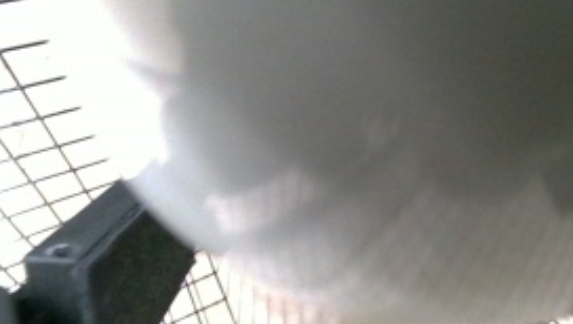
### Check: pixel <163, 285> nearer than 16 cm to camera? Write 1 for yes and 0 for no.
1

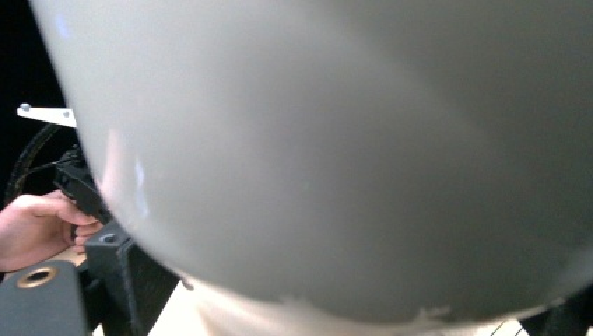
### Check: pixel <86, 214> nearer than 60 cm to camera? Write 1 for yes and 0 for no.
1

